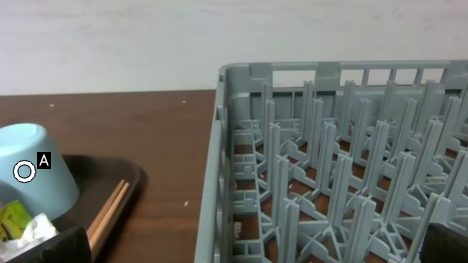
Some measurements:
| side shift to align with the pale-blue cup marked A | 21.2 cm to the left |
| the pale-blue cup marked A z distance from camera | 29.3 cm |
